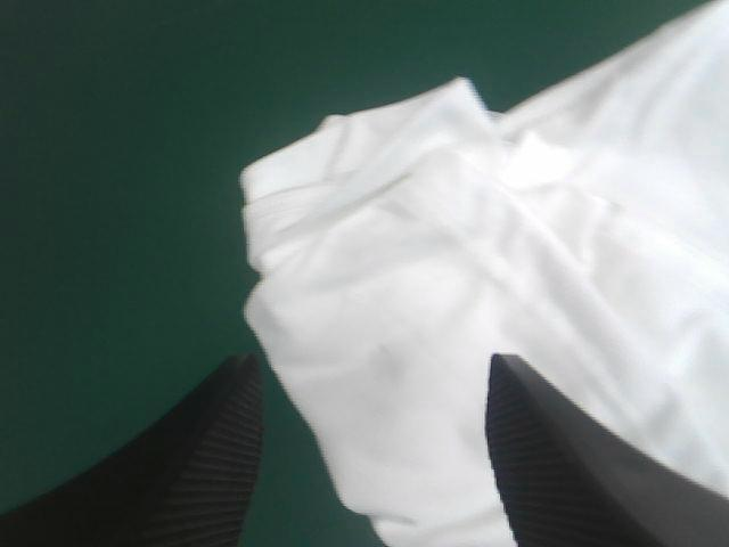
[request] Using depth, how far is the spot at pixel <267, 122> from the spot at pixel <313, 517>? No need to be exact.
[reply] 19 centimetres
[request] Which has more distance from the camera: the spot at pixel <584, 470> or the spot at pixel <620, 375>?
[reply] the spot at pixel <620, 375>
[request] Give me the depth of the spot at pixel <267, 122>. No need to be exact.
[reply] 29 centimetres
